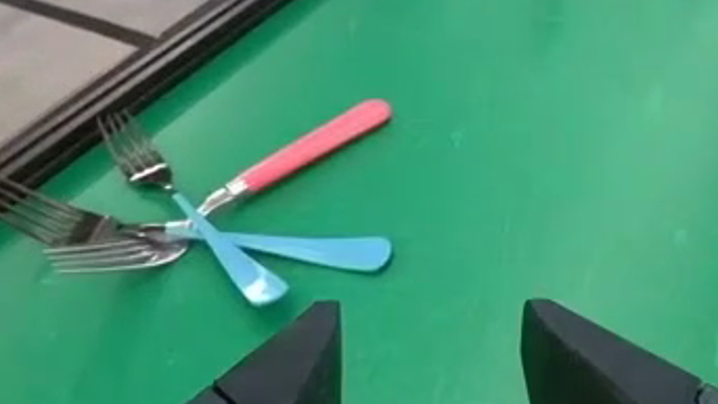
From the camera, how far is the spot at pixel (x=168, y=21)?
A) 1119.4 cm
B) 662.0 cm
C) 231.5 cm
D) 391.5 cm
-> C)
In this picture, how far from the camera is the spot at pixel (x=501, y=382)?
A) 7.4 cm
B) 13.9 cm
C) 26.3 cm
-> C)
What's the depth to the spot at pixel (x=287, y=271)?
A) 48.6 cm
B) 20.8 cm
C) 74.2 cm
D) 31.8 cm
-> D)
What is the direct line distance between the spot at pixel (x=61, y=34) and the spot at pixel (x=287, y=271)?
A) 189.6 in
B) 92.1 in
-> B)
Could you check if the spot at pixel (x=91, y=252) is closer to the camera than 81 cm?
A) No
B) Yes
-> B)
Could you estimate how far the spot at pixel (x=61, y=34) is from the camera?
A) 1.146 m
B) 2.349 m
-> B)
